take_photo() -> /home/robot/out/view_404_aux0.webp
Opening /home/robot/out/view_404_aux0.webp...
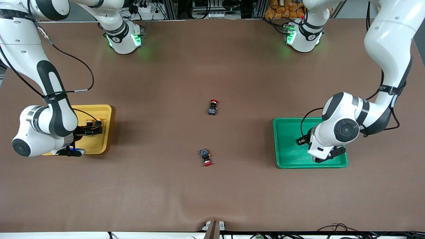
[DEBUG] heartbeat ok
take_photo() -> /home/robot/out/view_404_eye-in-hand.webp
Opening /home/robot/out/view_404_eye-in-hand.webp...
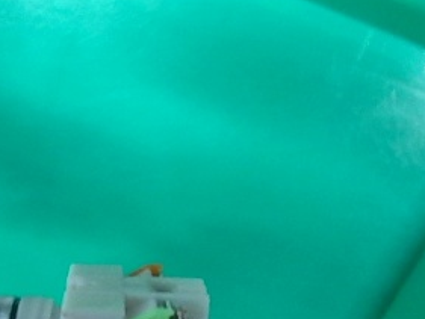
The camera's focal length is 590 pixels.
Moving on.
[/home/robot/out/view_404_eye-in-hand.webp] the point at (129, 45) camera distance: 20.6 centimeters
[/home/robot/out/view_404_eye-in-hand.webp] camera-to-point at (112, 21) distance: 20.3 centimeters
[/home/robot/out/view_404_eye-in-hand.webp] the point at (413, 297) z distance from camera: 23.0 centimeters
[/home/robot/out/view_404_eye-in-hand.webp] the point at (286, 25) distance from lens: 20.5 centimeters
